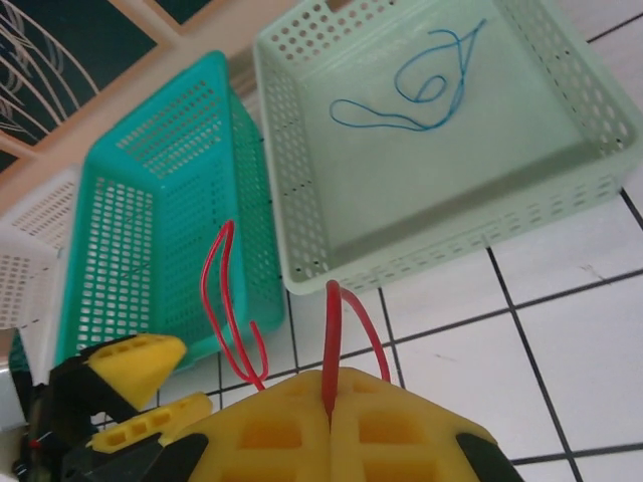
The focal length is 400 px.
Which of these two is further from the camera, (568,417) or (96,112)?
(96,112)

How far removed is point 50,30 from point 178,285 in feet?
1.175

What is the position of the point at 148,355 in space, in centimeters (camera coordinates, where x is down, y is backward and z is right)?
(8.1, -28.8, -12.6)

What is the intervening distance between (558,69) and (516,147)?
6.3 cm

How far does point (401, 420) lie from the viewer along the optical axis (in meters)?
0.070

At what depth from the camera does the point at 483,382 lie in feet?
0.963

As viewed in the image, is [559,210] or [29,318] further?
[29,318]

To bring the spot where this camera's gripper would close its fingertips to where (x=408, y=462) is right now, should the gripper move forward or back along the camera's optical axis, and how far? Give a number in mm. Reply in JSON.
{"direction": "back", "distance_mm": 36}

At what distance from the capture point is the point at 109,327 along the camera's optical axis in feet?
1.507

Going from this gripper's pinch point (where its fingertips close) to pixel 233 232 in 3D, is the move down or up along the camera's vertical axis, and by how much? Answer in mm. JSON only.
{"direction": "up", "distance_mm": 45}

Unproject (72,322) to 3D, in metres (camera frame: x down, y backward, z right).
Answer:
(0.086, -0.434, -0.274)

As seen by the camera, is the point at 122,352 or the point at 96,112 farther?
the point at 96,112

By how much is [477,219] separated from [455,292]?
0.090 m

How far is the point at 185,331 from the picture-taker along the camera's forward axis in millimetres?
471

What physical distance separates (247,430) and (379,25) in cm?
49.6

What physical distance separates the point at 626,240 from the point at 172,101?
0.491m

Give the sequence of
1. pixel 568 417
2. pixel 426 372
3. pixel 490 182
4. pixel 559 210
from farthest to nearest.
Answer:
pixel 490 182 > pixel 426 372 > pixel 559 210 > pixel 568 417

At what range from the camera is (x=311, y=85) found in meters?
0.501

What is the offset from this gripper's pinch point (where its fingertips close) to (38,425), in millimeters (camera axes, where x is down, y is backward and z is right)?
(70, -135, -166)

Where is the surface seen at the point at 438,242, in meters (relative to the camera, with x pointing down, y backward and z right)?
(-0.002, -0.266, 0.079)

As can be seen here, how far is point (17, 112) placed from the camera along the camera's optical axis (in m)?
0.590

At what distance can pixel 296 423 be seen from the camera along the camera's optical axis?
0.069 metres

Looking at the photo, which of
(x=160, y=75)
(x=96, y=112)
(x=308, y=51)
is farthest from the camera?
(x=96, y=112)

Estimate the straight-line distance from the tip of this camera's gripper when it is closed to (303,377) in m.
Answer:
0.012

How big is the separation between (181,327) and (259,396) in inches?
17.13

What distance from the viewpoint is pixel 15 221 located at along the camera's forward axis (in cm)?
63.8

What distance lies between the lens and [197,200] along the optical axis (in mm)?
546
